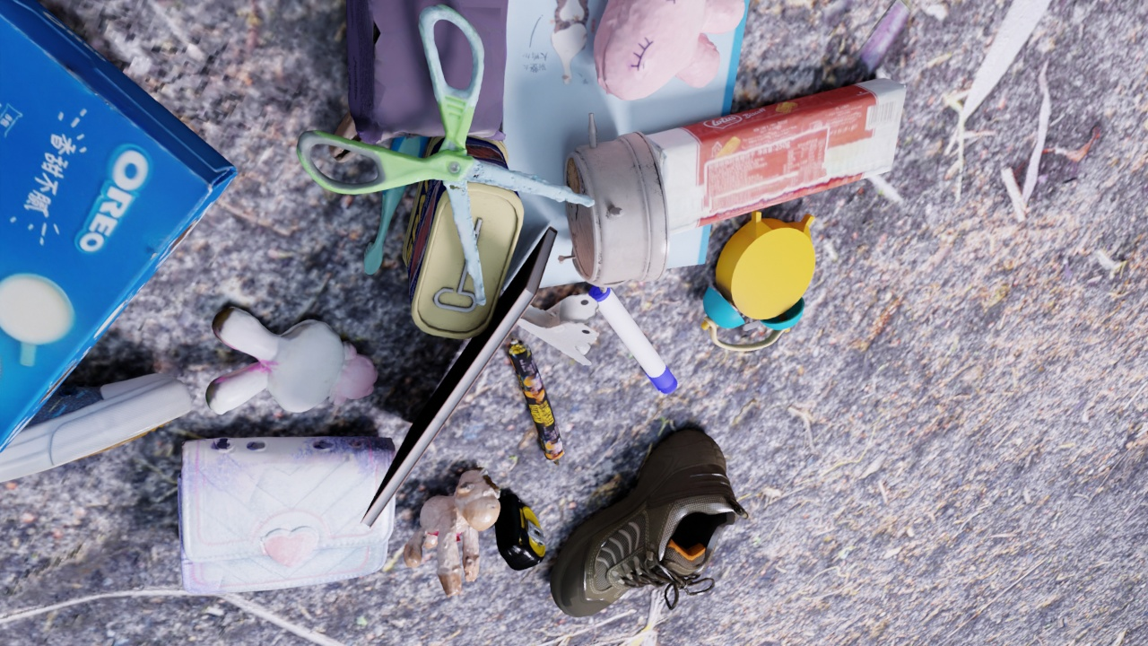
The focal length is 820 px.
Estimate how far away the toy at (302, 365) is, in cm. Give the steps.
Edges: (212, 380), (371, 392)
Physical size across the line of sight ≈ 11.5 cm
Size in pixels = √((371 - 212)² + (392 - 380)²) = 159 px
Distance = focal length × physical size / size in pixels = 820 × 11.5 / 159 = 59.3 cm
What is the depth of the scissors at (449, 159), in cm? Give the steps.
Edges: (307, 132), (483, 306)
Physical size across the line of sight ≈ 14.1 cm
Size in pixels = √((483 - 307)² + (306 - 132)²) = 247 px
Distance = focal length × physical size / size in pixels = 820 × 14.1 / 247 = 46.8 cm
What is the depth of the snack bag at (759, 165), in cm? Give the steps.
Edges: (662, 183), (900, 124)
Physical size across the line of sight ≈ 18.9 cm
Size in pixels = √((900 - 662)² + (183 - 124)²) = 245 px
Distance = focal length × physical size / size in pixels = 820 × 18.9 / 245 = 63.3 cm
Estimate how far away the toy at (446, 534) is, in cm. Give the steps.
Edges: (490, 479), (442, 587)
Physical size across the line of sight ≈ 10.6 cm
Size in pixels = √((490 - 442)² + (587 - 479)²) = 118 px
Distance = focal length × physical size / size in pixels = 820 × 10.6 / 118 = 73.7 cm
